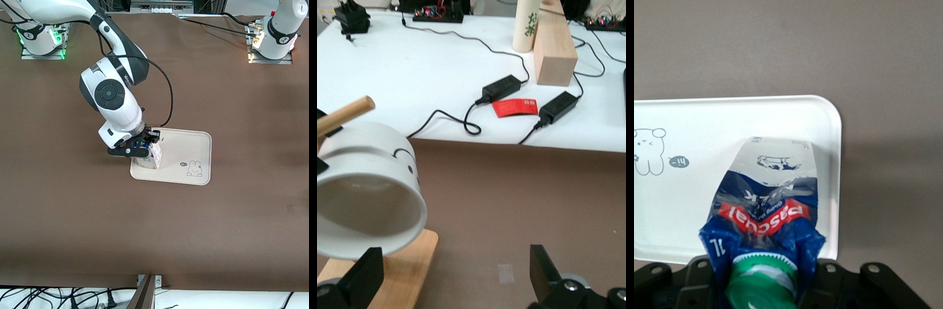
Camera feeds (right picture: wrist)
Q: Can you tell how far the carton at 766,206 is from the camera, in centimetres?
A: 13.3 cm.
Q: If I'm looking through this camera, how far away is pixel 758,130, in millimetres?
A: 294 mm.
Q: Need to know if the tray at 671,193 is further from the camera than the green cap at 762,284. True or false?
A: True.
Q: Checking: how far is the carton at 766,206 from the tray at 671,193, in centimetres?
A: 24.9 cm.
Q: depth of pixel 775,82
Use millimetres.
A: 286 mm.
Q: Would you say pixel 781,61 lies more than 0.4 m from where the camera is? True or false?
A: False.
